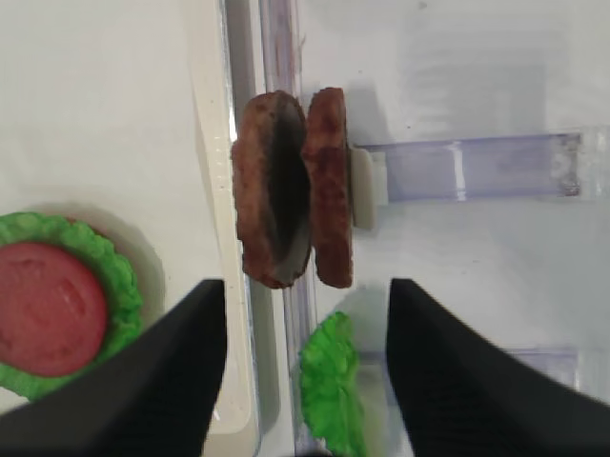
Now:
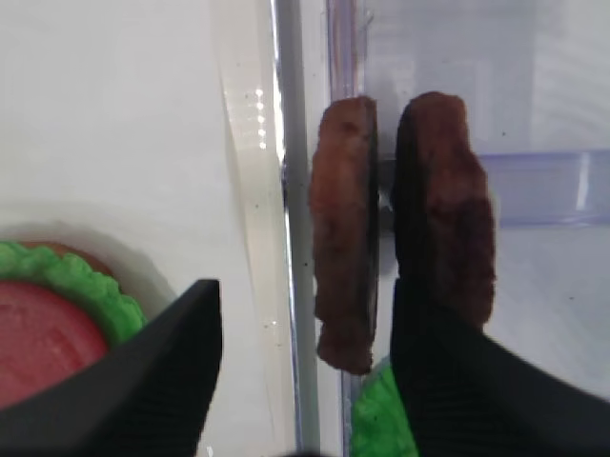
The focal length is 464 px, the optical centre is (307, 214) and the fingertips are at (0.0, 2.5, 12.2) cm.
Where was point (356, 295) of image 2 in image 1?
[261, 219]
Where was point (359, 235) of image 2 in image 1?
[259, 174]
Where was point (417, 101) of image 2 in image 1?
[318, 94]
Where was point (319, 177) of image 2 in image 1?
[237, 139]
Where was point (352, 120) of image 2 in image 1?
[264, 103]
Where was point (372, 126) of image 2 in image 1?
[281, 109]
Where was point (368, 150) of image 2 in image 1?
[273, 123]
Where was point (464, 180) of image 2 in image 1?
[325, 135]
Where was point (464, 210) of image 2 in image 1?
[325, 155]
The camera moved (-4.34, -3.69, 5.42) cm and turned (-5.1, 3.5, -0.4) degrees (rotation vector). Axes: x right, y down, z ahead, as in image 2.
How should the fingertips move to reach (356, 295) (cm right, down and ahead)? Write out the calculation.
Match in image 1: (261, 219)
Lens distortion: small
Without the rotation = (261, 219) rotated by (5.1, -3.5, 0.4) degrees = (232, 177)
Disparity in x = 232 − 356 = -124 px
Pixels from centre = 232 − 307 = -75 px
Depth = (focal length × move right − pixels from centre × move ahead) ÷ disparity = (464 × (-4.34) − (-75) × 5.42) ÷ (-124) = (-2013.76 − (-406.5)) ÷ (-124) = -1607.26 ÷ (-124) = 13.0 cm
Right of the camera = (x − centre x) × depth ÷ focal length = (356 − 307) × 13.0 ÷ 464 = 1.4 cm
Down from the camera = (y − centre y) × depth ÷ focal length = (295 − 214) × 13.0 ÷ 464 = 2.3 cm
Offset = (right, down, depth) − fingertips = (1.4, 2.3, 13.0) − (0.0, 2.5, 12.2) = (1.4, -0.2, 0.8) cm
Is that point where the fingertips would close? maybe
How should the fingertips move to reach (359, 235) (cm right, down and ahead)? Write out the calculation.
Match in image 1: (259, 174)
Lens distortion: small
Without the rotation = (259, 174) rotated by (5.1, -3.5, 0.4) degrees = (230, 131)
Disparity in x = 230 − 359 = -129 px
Pixels from centre = 230 − 307 = -77 px
Depth = (focal length × move right − pixels from centre × move ahead) ÷ disparity = (464 × (-4.34) − (-77) × 5.42) ÷ (-129) = (-2013.76 − (-417.34)) ÷ (-129) = -1596.42 ÷ (-129) = 12.4 cm
Right of the camera = (x − centre x) × depth ÷ focal length = (359 − 307) × 12.4 ÷ 464 = 1.4 cm
Down from the camera = (y − centre y) × depth ÷ focal length = (235 − 214) × 12.4 ÷ 464 = 0.6 cm
Offset = (right, down, depth) − fingertips = (1.4, 0.6, 12.4) − (0.0, 2.5, 12.2) = (1.4, -1.9, 0.2) cm
Is that point where the fingertips would close? no
